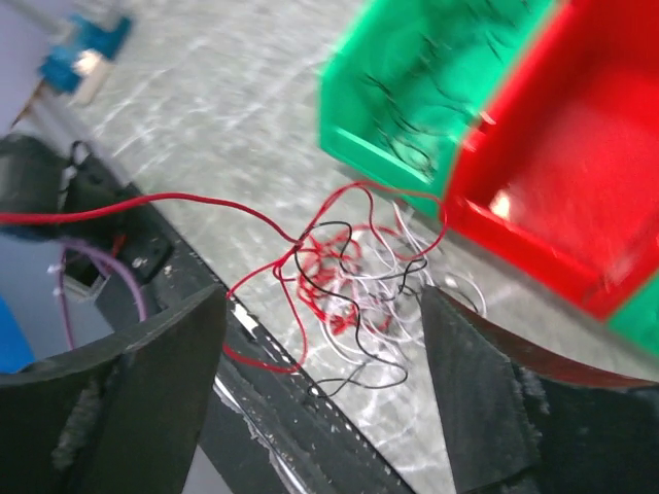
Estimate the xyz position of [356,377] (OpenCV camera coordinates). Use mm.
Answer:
(15, 105, 321)

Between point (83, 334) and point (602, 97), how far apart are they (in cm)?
54.3

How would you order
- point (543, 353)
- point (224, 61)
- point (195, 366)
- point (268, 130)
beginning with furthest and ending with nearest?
point (224, 61) > point (268, 130) > point (195, 366) > point (543, 353)

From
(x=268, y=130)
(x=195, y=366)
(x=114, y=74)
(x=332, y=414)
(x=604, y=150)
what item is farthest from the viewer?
(x=114, y=74)

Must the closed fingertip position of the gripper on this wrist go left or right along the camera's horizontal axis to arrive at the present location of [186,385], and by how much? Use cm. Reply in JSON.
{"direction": "left", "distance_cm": 3.6}

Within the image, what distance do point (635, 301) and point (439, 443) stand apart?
15.9cm

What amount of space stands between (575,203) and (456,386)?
0.754ft

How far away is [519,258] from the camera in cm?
25.8

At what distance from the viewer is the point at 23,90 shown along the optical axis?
581 millimetres

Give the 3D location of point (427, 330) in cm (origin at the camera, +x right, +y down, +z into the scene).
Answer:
(3.1, 3.0, 14.1)

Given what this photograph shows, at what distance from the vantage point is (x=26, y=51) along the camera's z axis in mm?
558

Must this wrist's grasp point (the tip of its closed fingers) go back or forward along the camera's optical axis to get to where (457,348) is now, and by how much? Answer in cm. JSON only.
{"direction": "back", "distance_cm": 4.4}

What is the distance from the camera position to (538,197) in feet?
0.953

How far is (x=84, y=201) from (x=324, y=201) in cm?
24.6

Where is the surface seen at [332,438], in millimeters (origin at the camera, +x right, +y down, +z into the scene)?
(-4, 153, 318)

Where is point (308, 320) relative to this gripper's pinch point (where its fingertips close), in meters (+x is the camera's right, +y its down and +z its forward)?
(-0.019, 0.046, 0.199)

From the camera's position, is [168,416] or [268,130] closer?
[168,416]

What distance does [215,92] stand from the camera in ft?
1.467

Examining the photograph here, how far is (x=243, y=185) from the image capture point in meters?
0.405

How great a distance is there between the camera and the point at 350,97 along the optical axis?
32.0cm

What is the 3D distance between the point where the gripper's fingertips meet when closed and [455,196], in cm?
15.2

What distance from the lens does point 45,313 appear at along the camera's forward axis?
0.482 meters

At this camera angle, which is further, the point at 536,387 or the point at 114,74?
the point at 114,74

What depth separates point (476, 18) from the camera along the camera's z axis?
0.332 m

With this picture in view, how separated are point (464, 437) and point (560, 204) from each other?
0.236m

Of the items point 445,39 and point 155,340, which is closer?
point 155,340
